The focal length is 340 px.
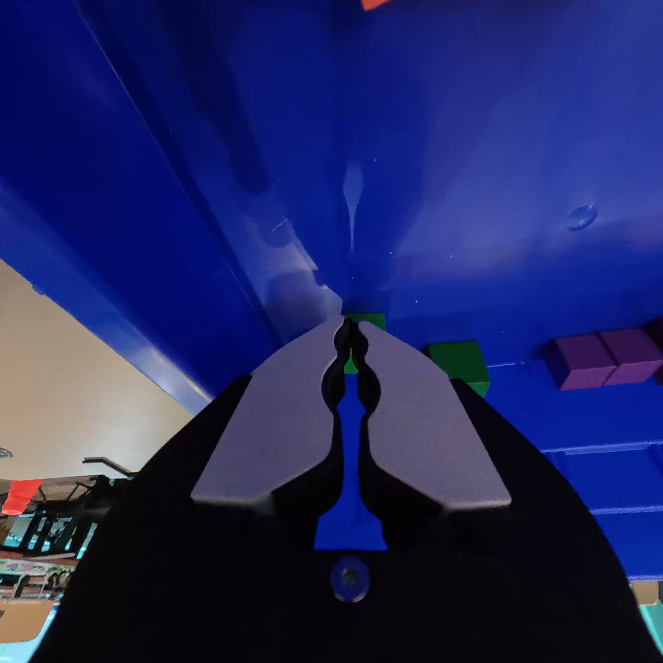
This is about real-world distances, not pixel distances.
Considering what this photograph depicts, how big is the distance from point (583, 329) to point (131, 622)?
19.5 centimetres

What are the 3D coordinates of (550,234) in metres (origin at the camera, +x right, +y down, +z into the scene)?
(0.082, -0.036, 0.122)

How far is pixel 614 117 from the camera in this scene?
0.093 meters

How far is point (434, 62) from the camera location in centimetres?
8.7

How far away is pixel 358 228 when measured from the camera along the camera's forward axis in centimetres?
12.2

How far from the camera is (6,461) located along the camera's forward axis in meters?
0.312

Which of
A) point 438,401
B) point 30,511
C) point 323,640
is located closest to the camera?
point 323,640

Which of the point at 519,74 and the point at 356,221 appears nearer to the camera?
the point at 519,74

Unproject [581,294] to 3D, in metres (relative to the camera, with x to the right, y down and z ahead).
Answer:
(0.112, -0.016, 0.144)

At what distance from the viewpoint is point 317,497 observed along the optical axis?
7.0 cm

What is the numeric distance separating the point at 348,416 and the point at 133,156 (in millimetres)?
147

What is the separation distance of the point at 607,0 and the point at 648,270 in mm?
102

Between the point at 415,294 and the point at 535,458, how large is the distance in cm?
8.8

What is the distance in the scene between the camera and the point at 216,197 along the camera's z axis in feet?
0.376

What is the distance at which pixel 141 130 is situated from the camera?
97mm

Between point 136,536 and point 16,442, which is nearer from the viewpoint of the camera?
point 136,536

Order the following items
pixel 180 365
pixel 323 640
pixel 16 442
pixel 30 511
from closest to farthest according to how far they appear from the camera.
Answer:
pixel 323 640
pixel 180 365
pixel 16 442
pixel 30 511

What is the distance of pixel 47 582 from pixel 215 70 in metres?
3.381

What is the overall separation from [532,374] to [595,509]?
67mm

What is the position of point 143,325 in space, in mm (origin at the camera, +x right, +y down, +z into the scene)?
(-49, -1, 93)

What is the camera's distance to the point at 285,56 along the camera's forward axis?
0.284ft

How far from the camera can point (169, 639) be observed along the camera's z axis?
0.044 meters

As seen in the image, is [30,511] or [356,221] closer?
[356,221]
